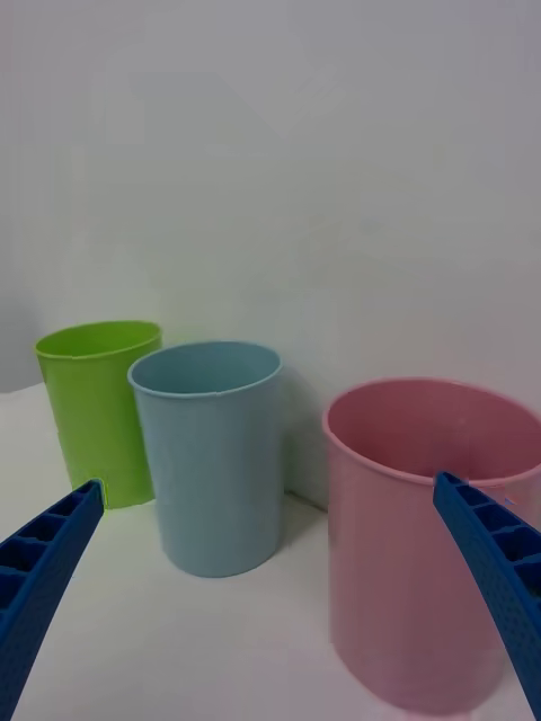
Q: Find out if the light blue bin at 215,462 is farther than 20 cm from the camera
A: Yes
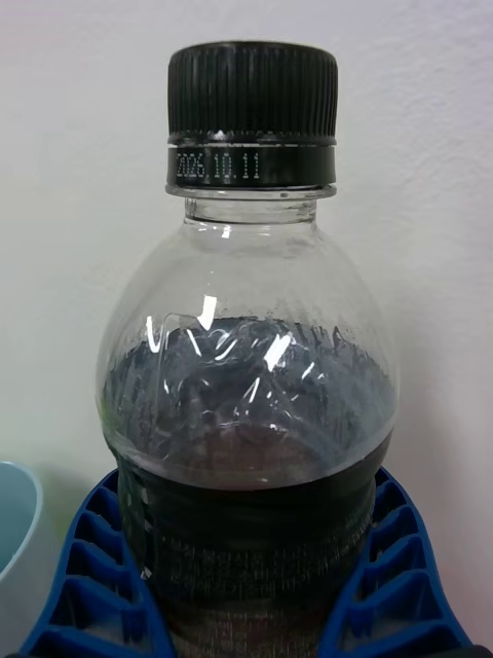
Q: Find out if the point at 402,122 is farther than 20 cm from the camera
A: No
